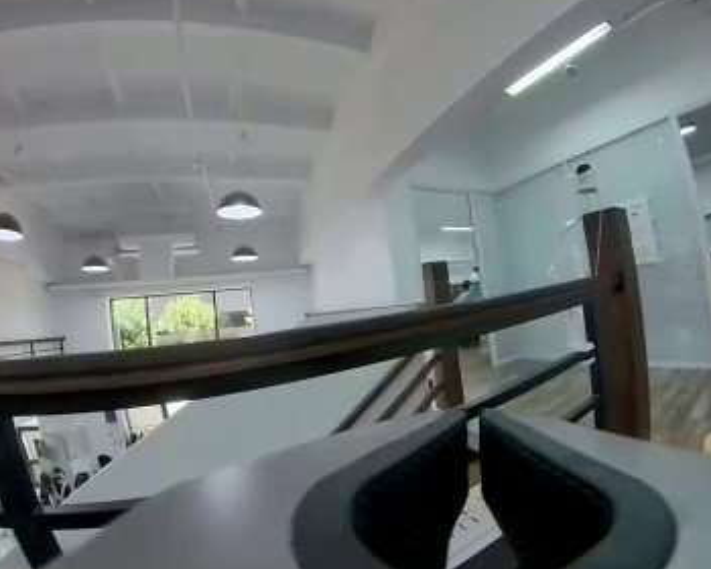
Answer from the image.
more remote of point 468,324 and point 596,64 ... Point 596,64.
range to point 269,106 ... 3.82 m.
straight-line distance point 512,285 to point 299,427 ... 3.06 m.
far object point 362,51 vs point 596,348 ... Point 362,51.
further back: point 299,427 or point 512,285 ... Point 512,285.
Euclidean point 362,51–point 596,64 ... 2.49 m.
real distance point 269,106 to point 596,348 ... 4.41 m.
